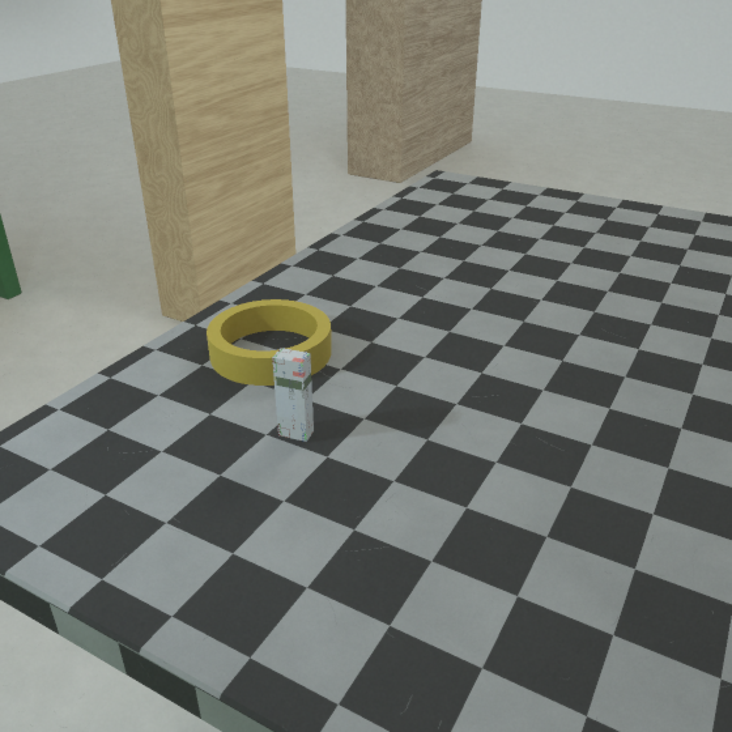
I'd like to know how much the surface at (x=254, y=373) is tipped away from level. 90°.
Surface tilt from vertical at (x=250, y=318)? 0°.
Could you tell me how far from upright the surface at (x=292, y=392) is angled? 0°.
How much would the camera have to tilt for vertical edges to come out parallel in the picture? 31°.
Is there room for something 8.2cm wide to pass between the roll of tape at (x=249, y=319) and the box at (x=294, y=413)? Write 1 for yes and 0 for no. 0
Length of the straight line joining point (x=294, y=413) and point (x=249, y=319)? 15.6cm.
